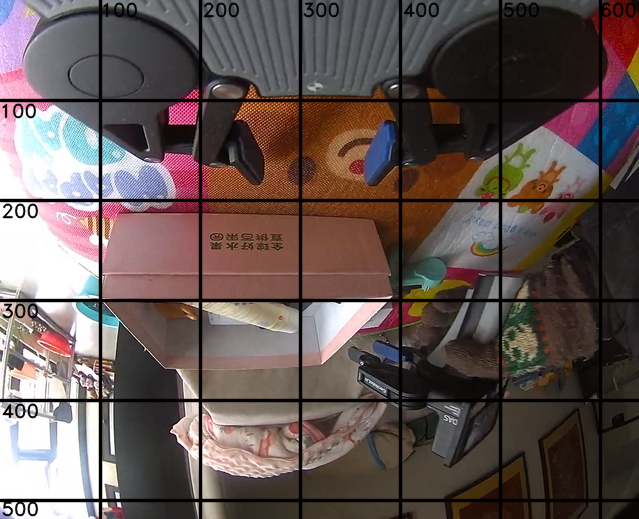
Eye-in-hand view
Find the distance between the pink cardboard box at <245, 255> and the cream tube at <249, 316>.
Around 0.095 metres.

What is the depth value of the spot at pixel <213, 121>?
Around 0.068 metres.

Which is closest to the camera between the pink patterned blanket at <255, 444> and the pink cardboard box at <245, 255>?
The pink cardboard box.

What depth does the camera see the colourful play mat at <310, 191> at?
Around 0.202 metres.

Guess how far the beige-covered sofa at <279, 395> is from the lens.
Around 0.428 metres.

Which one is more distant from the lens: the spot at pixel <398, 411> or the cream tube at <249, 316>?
The spot at pixel <398, 411>.

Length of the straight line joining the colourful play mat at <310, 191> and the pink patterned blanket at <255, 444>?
Around 0.452 metres.

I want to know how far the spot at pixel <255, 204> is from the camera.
Around 0.204 metres.

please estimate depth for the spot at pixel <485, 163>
Around 0.197 metres.

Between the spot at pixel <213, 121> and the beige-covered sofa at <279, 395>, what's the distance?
Around 0.446 metres.

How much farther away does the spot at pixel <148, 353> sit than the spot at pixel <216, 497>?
Around 0.340 metres.

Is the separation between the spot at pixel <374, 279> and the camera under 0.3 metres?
Yes.

